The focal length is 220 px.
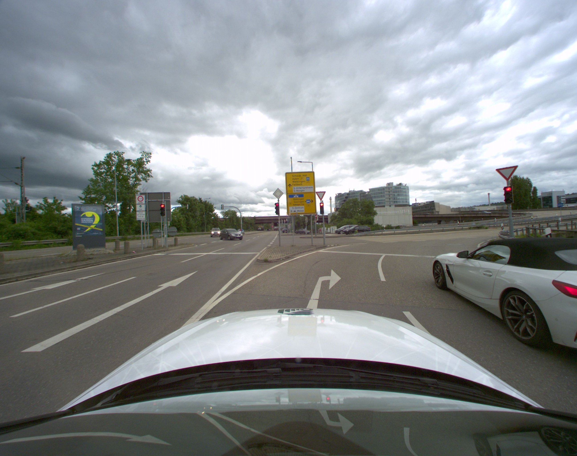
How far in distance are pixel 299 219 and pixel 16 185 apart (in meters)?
56.9

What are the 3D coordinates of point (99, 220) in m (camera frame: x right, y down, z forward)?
(-11.70, -0.39, 13.11)

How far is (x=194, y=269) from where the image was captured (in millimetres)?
8219

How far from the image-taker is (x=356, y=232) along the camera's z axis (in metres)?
30.2

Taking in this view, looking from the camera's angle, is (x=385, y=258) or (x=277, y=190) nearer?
(x=385, y=258)

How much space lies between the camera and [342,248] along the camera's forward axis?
14.7 metres

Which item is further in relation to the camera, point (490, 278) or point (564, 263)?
point (490, 278)

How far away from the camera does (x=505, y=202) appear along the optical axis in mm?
11323

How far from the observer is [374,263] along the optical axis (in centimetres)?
885

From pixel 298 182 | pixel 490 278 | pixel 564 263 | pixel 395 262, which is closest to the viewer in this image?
pixel 564 263

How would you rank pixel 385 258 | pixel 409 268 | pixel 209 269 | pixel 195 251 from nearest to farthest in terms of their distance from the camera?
pixel 409 268 → pixel 209 269 → pixel 385 258 → pixel 195 251

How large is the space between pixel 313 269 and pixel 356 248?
7.46 m

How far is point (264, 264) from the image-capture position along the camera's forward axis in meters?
8.97

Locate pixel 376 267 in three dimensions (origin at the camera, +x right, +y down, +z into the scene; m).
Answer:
(3.05, 1.48, 7.85)

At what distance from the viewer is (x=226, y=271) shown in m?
7.72

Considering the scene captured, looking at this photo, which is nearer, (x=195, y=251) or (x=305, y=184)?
(x=195, y=251)

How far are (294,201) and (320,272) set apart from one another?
32.3ft

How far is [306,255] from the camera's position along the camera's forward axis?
11347mm

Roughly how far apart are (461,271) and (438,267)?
107 centimetres

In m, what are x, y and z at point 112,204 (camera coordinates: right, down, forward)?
(-24.84, -3.07, 29.78)

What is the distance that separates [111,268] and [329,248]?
11304 mm

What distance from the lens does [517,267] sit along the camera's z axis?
3.02 metres

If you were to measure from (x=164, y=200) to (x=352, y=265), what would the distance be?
15.9 meters
